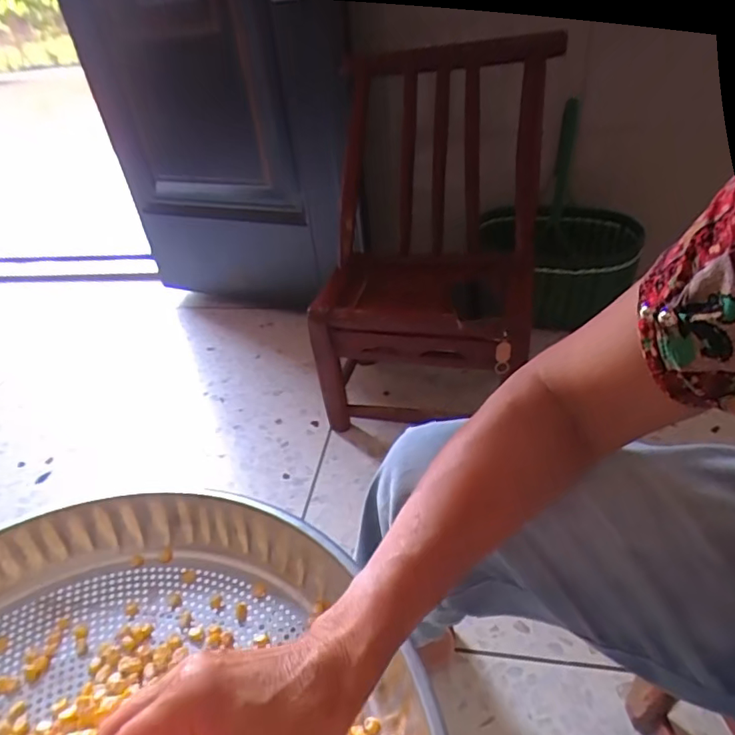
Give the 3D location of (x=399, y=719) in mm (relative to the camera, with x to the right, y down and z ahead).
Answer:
(22, 244, 366)

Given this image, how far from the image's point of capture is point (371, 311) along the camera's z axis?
3.071 ft

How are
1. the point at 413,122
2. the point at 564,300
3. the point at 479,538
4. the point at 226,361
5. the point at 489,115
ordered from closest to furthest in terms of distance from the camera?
1. the point at 479,538
2. the point at 413,122
3. the point at 489,115
4. the point at 564,300
5. the point at 226,361

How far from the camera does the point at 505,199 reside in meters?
1.33

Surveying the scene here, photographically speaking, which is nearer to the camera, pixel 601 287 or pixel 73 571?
pixel 73 571

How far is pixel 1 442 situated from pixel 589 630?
1.30 m

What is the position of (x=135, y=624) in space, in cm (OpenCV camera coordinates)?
(-19.5, 21.7, 44.5)

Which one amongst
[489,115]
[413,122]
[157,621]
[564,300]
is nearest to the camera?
[157,621]

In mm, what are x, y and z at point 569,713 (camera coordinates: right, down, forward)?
(254, 437, 666)

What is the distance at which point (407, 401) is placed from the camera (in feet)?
3.94

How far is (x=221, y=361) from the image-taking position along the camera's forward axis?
1.37m

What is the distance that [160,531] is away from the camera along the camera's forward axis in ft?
1.62

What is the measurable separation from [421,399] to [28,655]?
87.5cm

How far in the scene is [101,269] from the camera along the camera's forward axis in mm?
2031

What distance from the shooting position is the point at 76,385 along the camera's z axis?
4.536 ft

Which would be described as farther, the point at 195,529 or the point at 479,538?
the point at 195,529

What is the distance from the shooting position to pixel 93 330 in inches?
63.51

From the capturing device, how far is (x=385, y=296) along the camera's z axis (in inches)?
39.53

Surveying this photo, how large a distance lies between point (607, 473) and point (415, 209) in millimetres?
803

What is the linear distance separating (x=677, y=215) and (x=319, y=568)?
1548mm

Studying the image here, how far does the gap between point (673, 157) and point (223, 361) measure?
1322 mm

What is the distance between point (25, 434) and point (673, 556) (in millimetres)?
1317

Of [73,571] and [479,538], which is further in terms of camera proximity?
[73,571]
